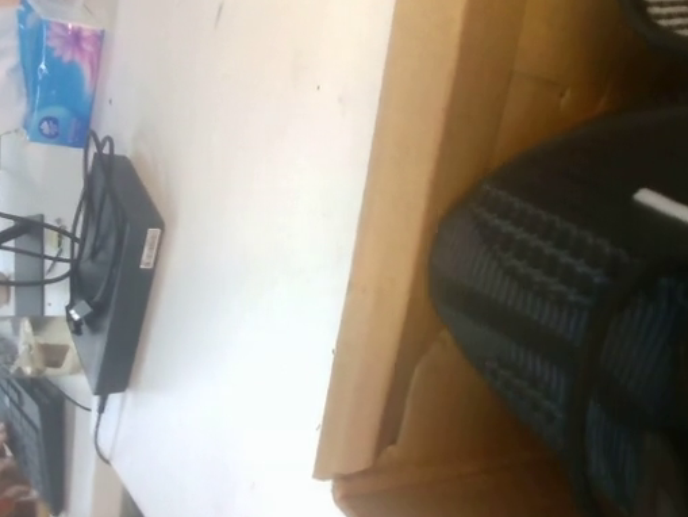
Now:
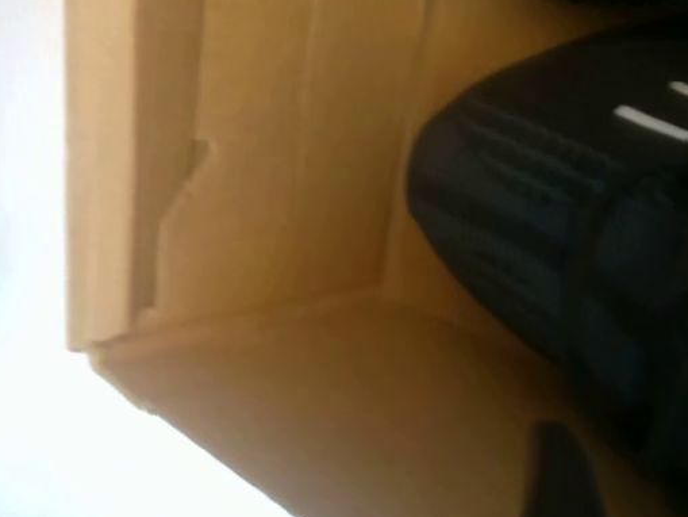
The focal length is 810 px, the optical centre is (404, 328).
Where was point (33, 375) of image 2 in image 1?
[241, 414]
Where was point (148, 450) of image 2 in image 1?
[335, 512]
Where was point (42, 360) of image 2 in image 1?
[252, 403]
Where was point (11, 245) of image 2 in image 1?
[242, 293]
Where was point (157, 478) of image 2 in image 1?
out of view
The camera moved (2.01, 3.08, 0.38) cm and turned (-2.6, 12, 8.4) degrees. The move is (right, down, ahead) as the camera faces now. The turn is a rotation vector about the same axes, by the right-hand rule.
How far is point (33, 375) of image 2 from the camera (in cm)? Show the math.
Same point in image 1: (241, 414)
Lens distortion: small
With the camera's turn undone = (241, 414) rotated by (2.6, -12, -8.4) degrees = (69, 419)
Shift in y = 419 - 375 = 44 px
Pixels from centre = 419 - 328 = 91 px
Depth = (focal length × move down - pixels from centre × move ahead) / shift = (810 × 3.08 - 91 × 0.38) / 44 = (2494.8 - 34.58) / 44 = 2460.22 / 44 = 55.9 cm
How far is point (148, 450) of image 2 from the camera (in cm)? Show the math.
Same point in image 1: (335, 512)
Lens distortion: small
With the camera's turn undone = (335, 512) rotated by (2.6, -12, -8.4) degrees = (187, 501)
Shift in y = 501 - 450 = 51 px
Pixels from centre = 501 - 328 = 173 px
Depth = (focal length × move down - pixels from centre × move ahead) / shift = (810 × 3.08 - 173 × 0.38) / 51 = (2494.8 - 65.74) / 51 = 2429.06 / 51 = 47.6 cm
